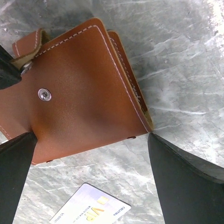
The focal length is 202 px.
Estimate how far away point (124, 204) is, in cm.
19.5
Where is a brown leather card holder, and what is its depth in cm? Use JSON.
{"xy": [83, 89], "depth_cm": 12.2}
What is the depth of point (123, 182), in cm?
18.1
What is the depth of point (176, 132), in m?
0.148
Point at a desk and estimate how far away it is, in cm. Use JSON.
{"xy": [190, 70], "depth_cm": 12.5}
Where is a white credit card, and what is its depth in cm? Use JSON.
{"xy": [92, 207], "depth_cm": 20.5}
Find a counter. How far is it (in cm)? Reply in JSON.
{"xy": [190, 93], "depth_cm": 13.2}
